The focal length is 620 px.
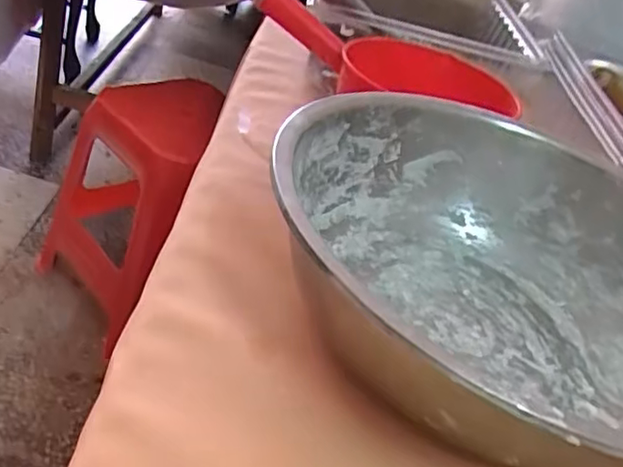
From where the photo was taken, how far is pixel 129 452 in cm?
32.7

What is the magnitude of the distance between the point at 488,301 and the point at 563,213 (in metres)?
0.114

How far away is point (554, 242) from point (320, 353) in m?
0.283

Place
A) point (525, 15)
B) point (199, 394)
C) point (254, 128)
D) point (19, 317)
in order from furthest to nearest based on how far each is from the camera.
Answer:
1. point (19, 317)
2. point (525, 15)
3. point (254, 128)
4. point (199, 394)

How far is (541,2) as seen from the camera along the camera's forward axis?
0.989m

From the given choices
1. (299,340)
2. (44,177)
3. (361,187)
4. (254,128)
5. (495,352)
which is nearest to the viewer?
(299,340)

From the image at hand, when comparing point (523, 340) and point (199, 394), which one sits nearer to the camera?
point (199, 394)

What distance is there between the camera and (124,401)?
0.348 meters

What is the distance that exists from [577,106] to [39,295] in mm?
1050

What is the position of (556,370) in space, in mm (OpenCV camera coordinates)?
(176, 101, 507)

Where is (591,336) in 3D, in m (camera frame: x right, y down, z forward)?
(0.216, 0.081, 0.548)

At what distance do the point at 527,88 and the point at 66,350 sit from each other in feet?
3.101

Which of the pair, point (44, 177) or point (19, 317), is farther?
point (44, 177)

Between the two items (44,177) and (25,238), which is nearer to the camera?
(25,238)

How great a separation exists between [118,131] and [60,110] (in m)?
0.565

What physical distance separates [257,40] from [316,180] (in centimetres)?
43.5

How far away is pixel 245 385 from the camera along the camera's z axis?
38.6 cm

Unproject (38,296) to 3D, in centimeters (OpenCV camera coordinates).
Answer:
(-58.9, 13.8, 127.2)

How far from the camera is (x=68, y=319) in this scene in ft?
4.127

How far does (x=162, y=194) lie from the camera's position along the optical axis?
42.36 inches

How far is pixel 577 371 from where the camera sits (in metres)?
0.512

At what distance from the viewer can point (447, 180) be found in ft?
1.976

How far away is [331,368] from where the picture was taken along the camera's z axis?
0.404m
